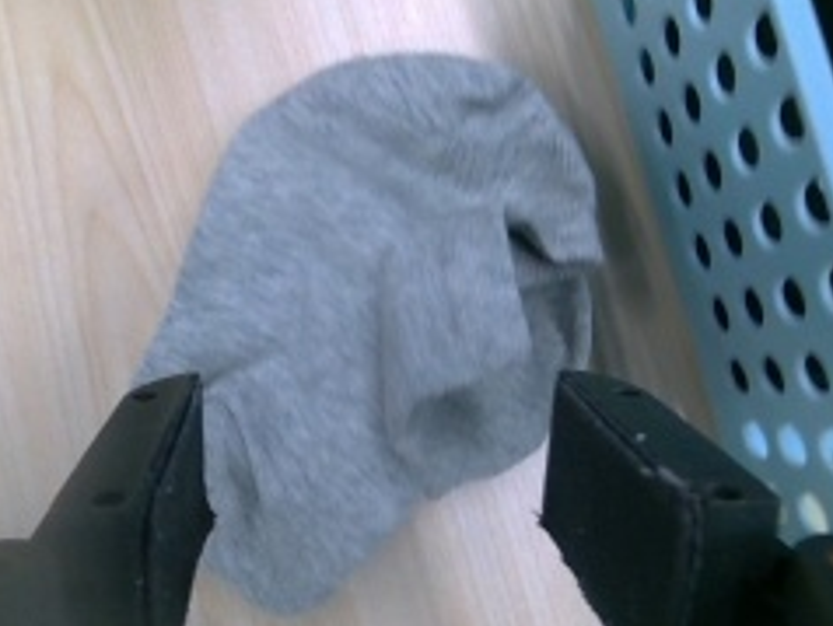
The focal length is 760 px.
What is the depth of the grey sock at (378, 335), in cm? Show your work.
True span ≈ 11.1 cm
Endpoints: (236, 134), (478, 477)
Span in pixels = √((478 - 236)² + (477 - 134)²) = 420 px
Depth = focal length × true span / span in pixels = 760 × 11.1 / 420 = 20.1 cm
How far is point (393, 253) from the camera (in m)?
0.196
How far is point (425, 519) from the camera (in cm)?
20.1
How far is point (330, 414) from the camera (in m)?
0.202
